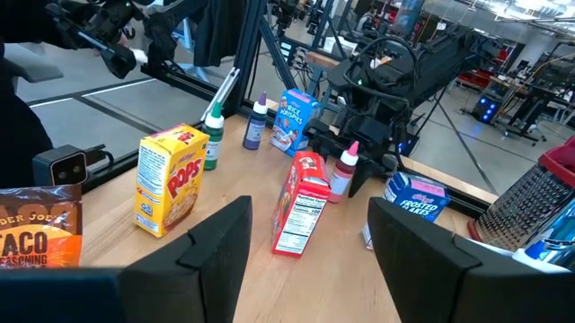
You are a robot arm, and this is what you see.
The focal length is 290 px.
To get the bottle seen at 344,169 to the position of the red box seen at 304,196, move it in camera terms 0.08 metres left, 0.03 metres down and 0.16 metres back.
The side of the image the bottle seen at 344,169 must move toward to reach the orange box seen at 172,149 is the left.
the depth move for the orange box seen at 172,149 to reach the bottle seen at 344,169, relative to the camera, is farther
